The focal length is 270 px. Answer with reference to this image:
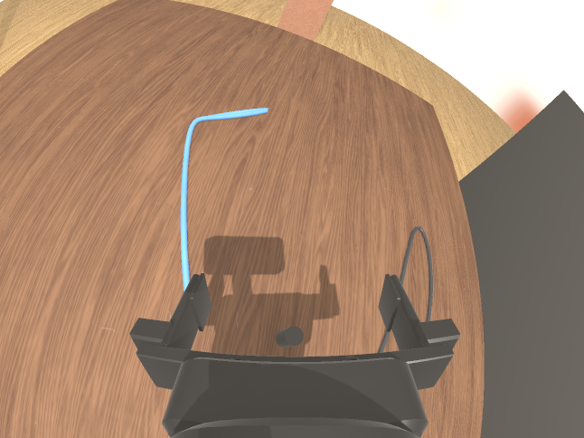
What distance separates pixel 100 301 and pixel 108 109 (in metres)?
0.223

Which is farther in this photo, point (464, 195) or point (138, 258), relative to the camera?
point (464, 195)

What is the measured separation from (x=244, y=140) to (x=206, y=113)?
0.062m

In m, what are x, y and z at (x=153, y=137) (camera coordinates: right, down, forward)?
(-0.150, -0.089, 0.259)

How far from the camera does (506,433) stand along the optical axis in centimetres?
31.7

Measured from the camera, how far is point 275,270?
0.776 ft

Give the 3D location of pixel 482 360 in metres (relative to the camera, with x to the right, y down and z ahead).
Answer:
(0.255, 0.188, 0.265)

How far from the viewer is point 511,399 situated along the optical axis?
1.170 feet

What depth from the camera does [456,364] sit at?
9.84 inches

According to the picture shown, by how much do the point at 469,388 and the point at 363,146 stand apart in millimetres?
363

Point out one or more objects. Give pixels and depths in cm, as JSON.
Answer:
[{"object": "cap", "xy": [289, 337], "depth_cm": 18.8}]

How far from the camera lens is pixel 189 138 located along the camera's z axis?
26.7cm

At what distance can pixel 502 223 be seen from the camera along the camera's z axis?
576mm

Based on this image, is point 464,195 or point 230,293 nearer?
point 230,293

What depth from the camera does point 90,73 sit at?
0.272 metres

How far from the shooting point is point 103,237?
0.193 meters

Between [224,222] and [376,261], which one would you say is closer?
[224,222]

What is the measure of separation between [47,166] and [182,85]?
199 mm
